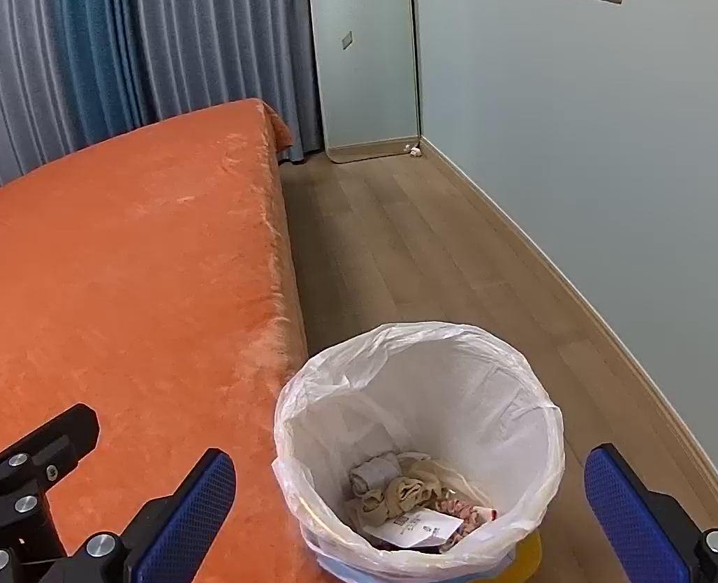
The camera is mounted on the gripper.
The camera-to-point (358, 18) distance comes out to 1813mm.
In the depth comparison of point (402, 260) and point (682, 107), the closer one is point (682, 107).
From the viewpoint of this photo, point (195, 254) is 672mm away.
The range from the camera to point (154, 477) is 370mm.
